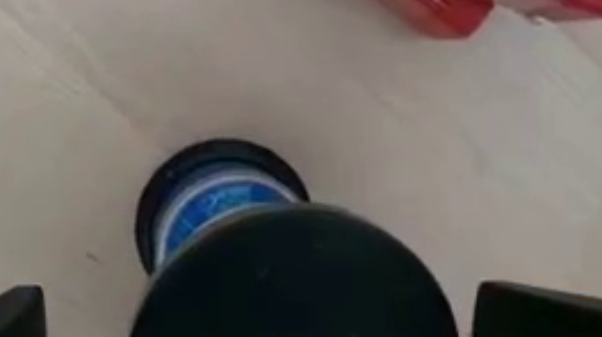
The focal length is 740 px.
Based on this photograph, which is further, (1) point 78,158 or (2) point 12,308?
(1) point 78,158

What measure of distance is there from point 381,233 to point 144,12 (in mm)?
109

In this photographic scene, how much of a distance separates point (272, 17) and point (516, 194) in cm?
8.3

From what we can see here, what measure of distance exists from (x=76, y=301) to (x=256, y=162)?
0.199 ft

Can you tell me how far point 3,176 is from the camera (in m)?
0.182

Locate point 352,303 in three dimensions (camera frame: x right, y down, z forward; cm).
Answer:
(0.7, 1.8, 9.9)

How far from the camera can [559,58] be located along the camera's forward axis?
0.683 ft

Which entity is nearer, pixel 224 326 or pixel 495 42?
pixel 224 326

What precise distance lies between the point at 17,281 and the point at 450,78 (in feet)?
0.415

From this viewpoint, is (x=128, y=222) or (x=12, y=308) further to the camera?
(x=128, y=222)

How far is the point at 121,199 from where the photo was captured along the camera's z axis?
189mm

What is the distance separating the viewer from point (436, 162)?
0.205 m

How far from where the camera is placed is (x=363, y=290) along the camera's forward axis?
0.099 metres

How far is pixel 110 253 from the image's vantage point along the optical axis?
19.1cm

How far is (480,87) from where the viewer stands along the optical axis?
205 mm

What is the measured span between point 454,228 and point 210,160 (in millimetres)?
70

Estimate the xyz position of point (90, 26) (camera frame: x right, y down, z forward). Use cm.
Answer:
(-5.3, -3.6, 18.2)

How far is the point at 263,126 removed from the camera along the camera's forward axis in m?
0.195

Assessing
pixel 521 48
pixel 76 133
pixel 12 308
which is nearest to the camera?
pixel 12 308

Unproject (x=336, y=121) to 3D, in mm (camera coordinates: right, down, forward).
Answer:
(9, -12, 198)

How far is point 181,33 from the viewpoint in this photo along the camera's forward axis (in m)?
0.187

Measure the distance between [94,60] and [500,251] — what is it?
12.2 centimetres

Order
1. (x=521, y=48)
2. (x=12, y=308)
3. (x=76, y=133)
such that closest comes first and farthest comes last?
(x=12, y=308)
(x=76, y=133)
(x=521, y=48)
